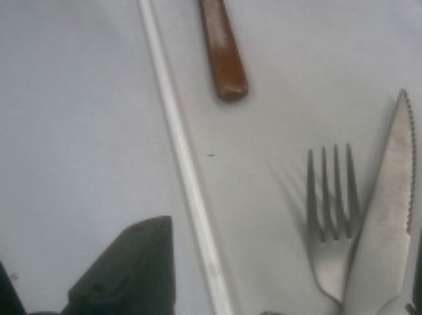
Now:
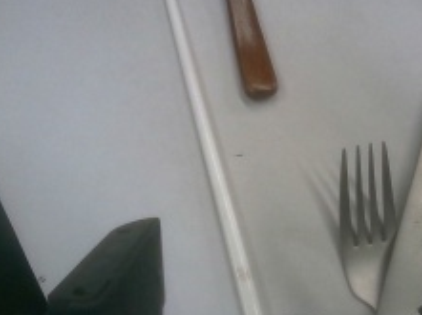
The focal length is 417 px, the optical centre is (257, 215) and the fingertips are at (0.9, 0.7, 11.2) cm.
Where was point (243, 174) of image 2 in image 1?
[215, 174]
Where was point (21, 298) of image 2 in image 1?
out of view
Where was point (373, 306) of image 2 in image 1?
[338, 300]
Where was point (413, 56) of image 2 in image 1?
[378, 62]
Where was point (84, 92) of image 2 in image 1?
[56, 91]
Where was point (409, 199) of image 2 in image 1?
[373, 198]
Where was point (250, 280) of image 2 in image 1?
[221, 276]
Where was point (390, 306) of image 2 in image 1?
[354, 300]
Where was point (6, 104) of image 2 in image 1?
out of view
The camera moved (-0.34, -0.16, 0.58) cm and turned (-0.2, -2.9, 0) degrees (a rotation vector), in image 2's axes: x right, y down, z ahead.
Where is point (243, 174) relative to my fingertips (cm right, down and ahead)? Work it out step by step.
Match in image 1: (215, 174)
Lens distortion: small
Without the rotation = (215, 174) rotated by (0.2, 2.9, 0) degrees = (236, 173)
Parallax in x = 236 - 243 = -7 px, too small to triangulate
Depth by eye ≈ 18.1 cm
Right of the camera = (x - centre x) · depth / focal length = (243 - 257) · 18.1 / 417 = -0.6 cm
Down from the camera = (y - centre y) · depth / focal length = (174 - 215) · 18.1 / 417 = -1.8 cm
Offset = (right, down, depth) - fingertips = (-0.6, -1.8, 18.1) - (0.9, 0.7, 11.2) = (-1.5, -2.5, 6.9) cm
If I closed now, would that point be between the fingertips? no
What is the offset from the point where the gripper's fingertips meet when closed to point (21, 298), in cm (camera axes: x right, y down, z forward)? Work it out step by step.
Match in image 1: out of view, so can't triangulate
Depth by eye ≈ 18.1 cm
Right of the camera = (x - centre x) · depth / focal length = (21 - 257) · 18.1 / 417 = -10.2 cm
Down from the camera = (y - centre y) · depth / focal length = (298 - 215) · 18.1 / 417 = 3.6 cm
Offset = (right, down, depth) - fingertips = (-10.2, 3.6, 18.1) - (0.9, 0.7, 11.2) = (-11.1, 2.9, 6.9) cm
If I closed now, would that point be between the fingertips? no
